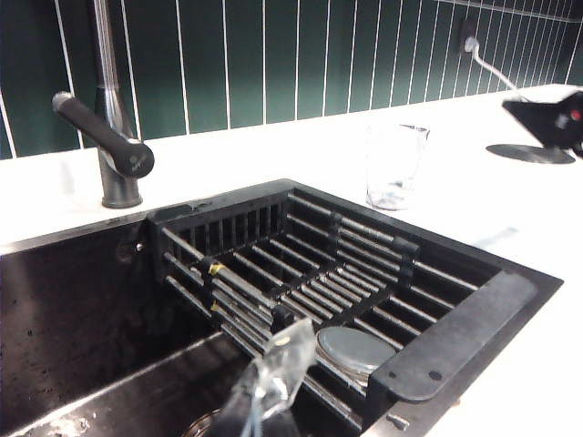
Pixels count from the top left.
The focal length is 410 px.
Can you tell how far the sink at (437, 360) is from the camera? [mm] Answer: 278 mm
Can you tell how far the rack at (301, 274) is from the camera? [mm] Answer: 515 mm
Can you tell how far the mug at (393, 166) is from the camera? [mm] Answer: 515 mm
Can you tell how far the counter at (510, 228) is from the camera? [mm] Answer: 507 mm
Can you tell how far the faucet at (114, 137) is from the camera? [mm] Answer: 427 mm
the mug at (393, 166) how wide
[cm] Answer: 6.6 cm
